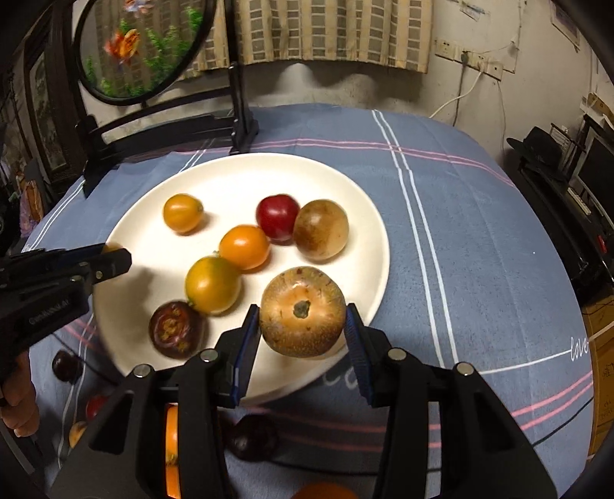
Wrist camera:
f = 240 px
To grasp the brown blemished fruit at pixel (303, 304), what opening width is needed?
I'd say 40 mm.

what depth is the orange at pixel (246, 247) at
162 mm or so.

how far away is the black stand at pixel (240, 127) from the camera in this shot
The camera is 290 mm from the black stand at pixel (240, 127).

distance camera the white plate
The depth is 246 mm.

